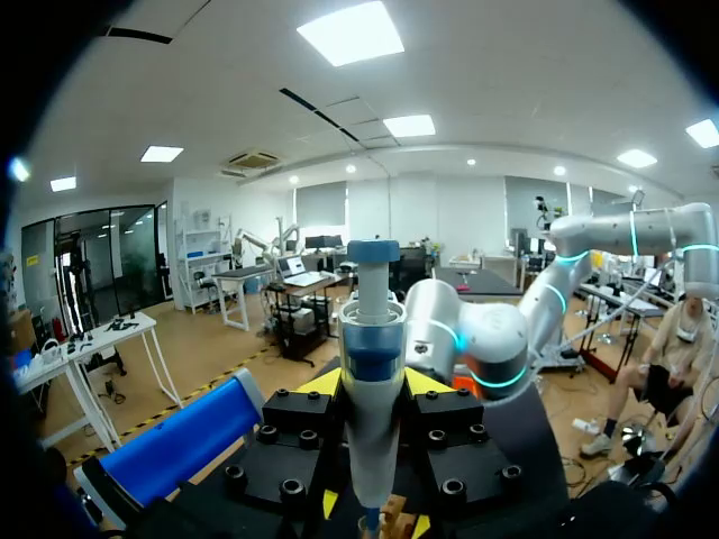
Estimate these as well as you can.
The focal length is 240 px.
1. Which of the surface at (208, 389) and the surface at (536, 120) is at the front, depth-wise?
The surface at (208, 389).
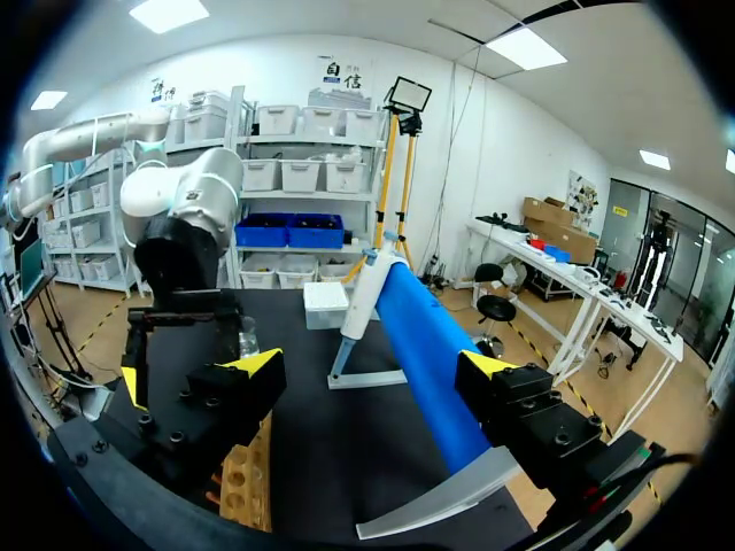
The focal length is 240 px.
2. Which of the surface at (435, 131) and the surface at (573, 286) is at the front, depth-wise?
The surface at (573, 286).
